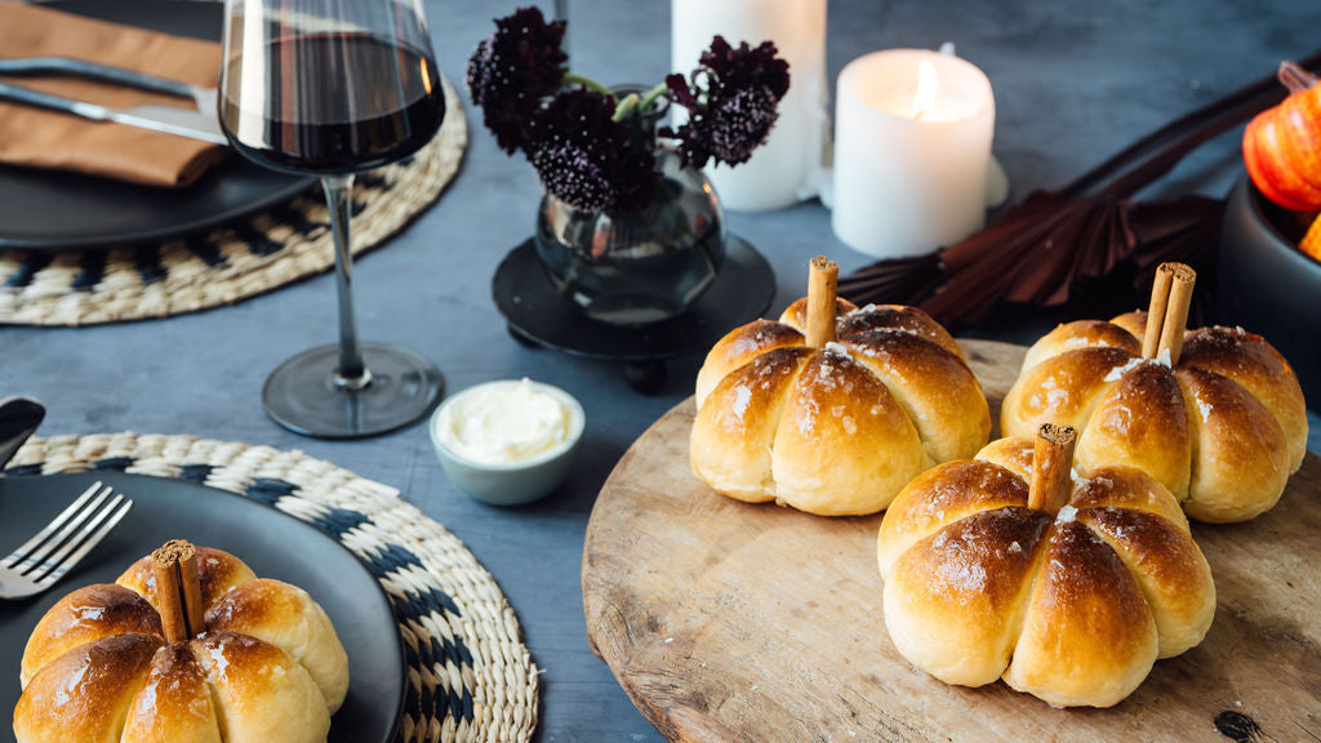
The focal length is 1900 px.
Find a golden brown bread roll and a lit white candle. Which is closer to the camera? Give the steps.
Golden brown bread roll: pixel (1041, 577), depth: about 64.0 cm
Lit white candle: pixel (911, 152), depth: about 92.4 cm
Depths: 64.0 < 92.4
Answer: golden brown bread roll
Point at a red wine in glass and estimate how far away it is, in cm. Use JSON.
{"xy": [332, 118], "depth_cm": 76.1}
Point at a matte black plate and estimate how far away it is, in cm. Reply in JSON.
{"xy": [631, 341], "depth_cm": 85.4}
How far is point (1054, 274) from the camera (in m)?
0.884
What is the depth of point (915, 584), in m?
0.648
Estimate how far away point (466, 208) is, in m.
1.016
